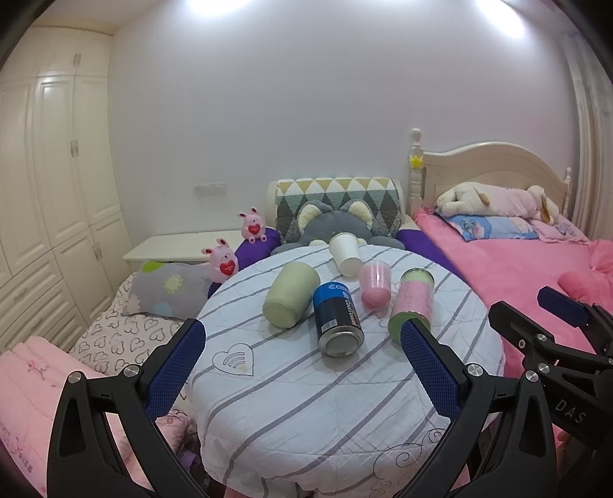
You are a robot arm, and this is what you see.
Query: Which lies at the greater depth: point x=226, y=116 or point x=171, y=353? Answer in a sentence.
Result: As for point x=226, y=116 and point x=171, y=353, the farther away is point x=226, y=116.
Query: Find the depth of point x=210, y=404. [cm] Answer in a sentence.
Result: Point x=210, y=404 is at a depth of 24.6 cm.
Query: Can you tell if point x=243, y=129 is more than 60 cm away from the camera? (yes/no)
Result: yes
Query: How far away from the viewer does point x=242, y=349 sit? [cm] Answer in a sentence.
Result: The z-distance from the camera to point x=242, y=349 is 33.2 cm.
Query: What's the z-distance of point x=165, y=269 from the camera? [cm] Answer in a sentence.
Result: Relative to the camera, point x=165, y=269 sits at a depth of 113.8 cm.
Query: What's the camera's distance to point x=240, y=372? [cm] Answer in a sentence.
Result: The camera is separated from point x=240, y=372 by 29.2 cm.
